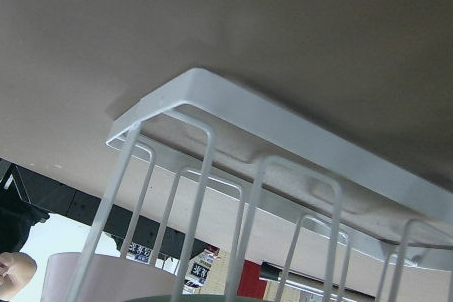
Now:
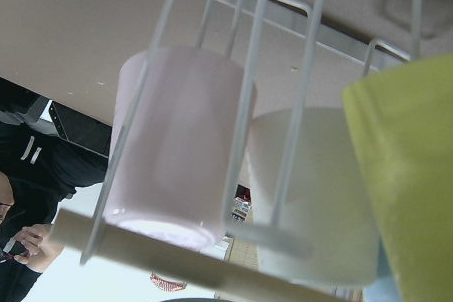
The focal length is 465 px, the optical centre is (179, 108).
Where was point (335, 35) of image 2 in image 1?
[270, 197]
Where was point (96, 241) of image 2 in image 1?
out of view
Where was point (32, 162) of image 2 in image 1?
[4, 187]
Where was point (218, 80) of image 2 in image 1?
[139, 292]
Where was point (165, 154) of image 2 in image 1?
out of view
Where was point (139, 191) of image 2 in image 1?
out of view
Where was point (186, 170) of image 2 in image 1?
out of view
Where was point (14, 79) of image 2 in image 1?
out of view
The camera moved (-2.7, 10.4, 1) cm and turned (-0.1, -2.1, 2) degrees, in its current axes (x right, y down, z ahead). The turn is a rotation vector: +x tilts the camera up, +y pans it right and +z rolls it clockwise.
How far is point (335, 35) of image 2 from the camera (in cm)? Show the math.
In image 1: (270, 197)
Lens distortion: small
With the camera's turn undone = (270, 197) rotated by (0.1, 2.1, -2) degrees = (291, 193)
Shift in y = 193 - 35 = 158 px
Pixels from centre = 193 - 108 = 85 px
Depth = (focal length * move down - pixels from centre * move ahead) / shift = (465 * 10.4 - 85 * 1) / 158 = (4836 - 85) / 158 = 4751 / 158 = 30.1 cm
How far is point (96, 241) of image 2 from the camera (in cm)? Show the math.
In image 1: out of view, so can't triangulate
Depth ~ 16.4 cm
